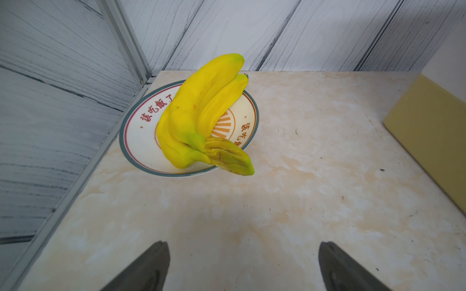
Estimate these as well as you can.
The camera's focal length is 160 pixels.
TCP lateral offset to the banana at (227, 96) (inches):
0.7 to the left
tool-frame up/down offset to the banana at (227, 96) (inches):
2.0 up
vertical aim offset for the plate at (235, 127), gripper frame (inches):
0.4 up
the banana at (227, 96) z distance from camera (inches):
9.6
